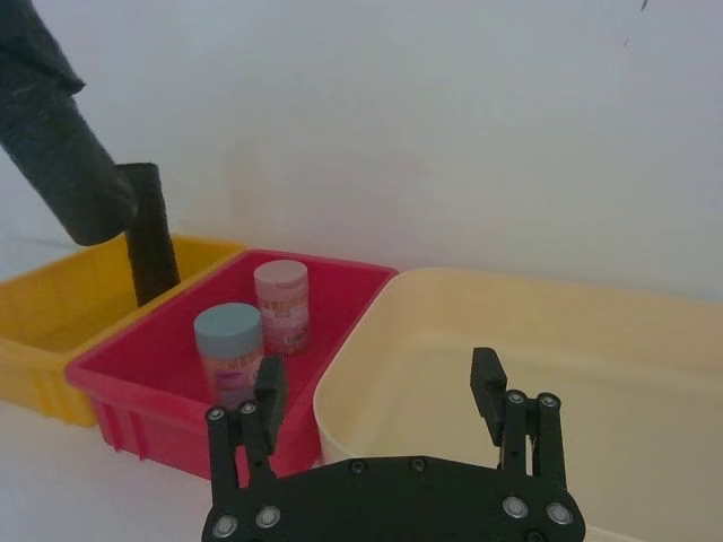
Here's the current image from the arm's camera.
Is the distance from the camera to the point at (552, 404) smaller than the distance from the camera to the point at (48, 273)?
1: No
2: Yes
2
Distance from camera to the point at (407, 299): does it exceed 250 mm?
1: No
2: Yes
2
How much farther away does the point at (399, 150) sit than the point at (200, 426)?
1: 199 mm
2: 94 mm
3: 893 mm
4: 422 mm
1
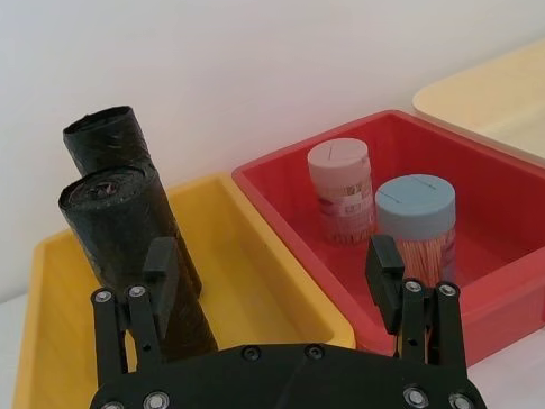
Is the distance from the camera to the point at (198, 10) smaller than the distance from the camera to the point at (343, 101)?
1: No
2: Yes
2
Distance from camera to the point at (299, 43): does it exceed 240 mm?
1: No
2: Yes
2
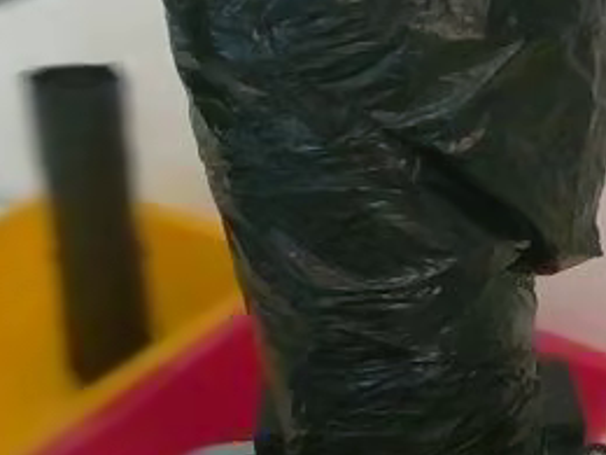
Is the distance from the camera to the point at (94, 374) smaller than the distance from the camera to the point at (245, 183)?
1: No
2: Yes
1
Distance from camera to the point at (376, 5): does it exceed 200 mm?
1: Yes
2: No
2
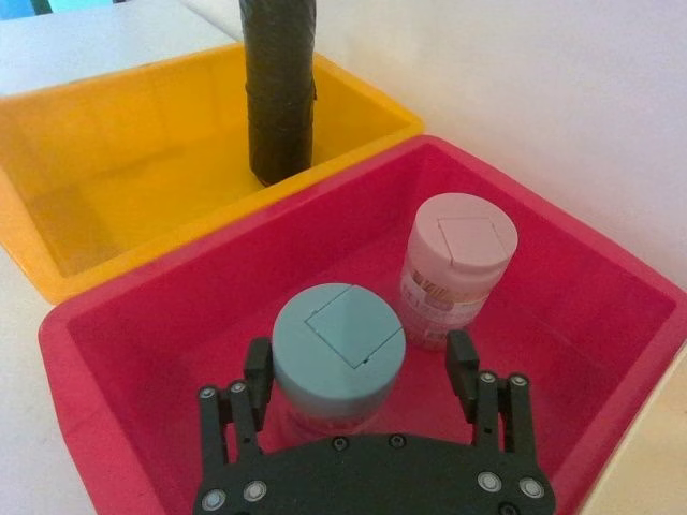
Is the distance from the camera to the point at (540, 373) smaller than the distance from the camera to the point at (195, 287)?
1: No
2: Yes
1
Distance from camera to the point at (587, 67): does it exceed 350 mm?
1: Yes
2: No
2
